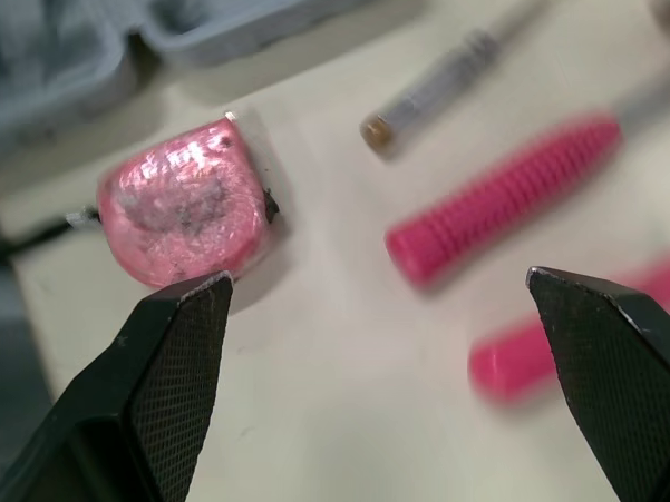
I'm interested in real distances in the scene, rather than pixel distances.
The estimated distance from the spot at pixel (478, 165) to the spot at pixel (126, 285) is 144 mm.
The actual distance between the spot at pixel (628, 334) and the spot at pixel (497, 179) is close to 103 mm.
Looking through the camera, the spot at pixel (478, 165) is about 171 mm away.
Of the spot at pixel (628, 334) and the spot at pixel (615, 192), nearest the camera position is the spot at pixel (628, 334).
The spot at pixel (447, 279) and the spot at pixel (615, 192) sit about 76 mm from each other.
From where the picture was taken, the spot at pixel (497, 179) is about 160 mm away.
